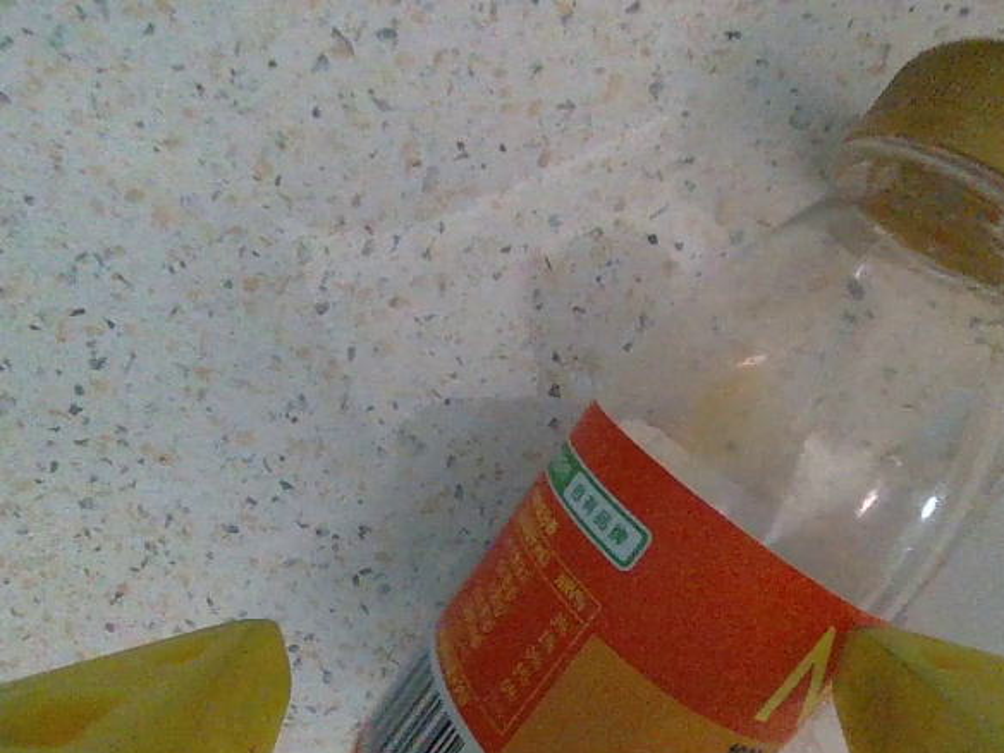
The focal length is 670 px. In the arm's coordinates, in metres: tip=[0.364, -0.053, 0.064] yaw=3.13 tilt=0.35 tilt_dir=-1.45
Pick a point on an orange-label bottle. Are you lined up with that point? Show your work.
Orange-label bottle: at (631, 654)
Where the gripper would land: (559, 657)
Error right in the image ≈ 0.010 m
Error up in the image ≈ 0.002 m
Image right, in the arm's axes = (cos(yaw), sin(yaw)) = (cos(3.13), sin(3.13)) = (-1.000, 0.012)
Image up, in the arm's axes = (-sin(yaw), cos(yaw)) = (-0.012, -1.000)
Move = error right × image right + error up × image up = 0.010 × (-1.000, 0.012) + 0.002 × (-0.012, -1.000) = (-0.010, -0.002) m
New position = tip + move = (0.364, -0.053) + (-0.010, -0.002) = (0.354, -0.055) m
Distance to move = √((-0.010)² + (-0.002)²) = 0.010 m
Lined up (within 0.02 m)? 0.010 < 0.02, so yes
